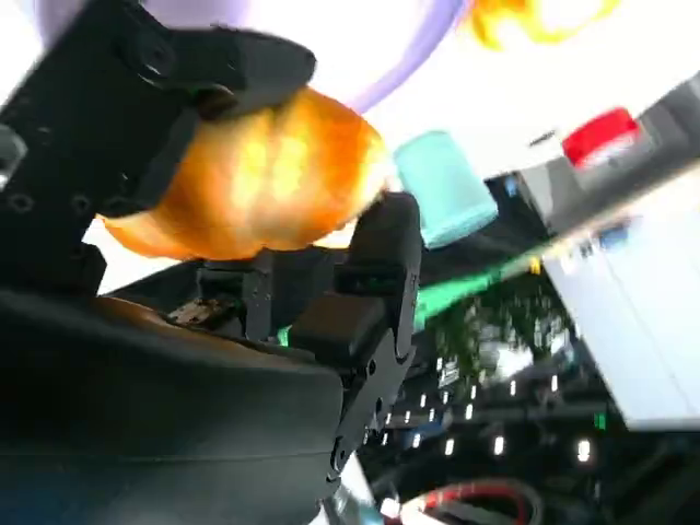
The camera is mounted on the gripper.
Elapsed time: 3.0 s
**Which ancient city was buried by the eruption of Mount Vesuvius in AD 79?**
The Roman city of Pompeii was buried by the eruption.

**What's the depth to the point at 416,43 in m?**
approx. 0.24 meters

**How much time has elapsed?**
3.0 s

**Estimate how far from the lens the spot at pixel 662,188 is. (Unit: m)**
approx. 1.48 meters

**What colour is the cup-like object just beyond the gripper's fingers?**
Light teal

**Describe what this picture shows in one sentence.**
A black robot gripper holds a glossy bread-like item above a white surface, with a blurry indoor space full of lights in the background.

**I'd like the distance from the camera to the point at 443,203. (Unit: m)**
approx. 0.39 meters

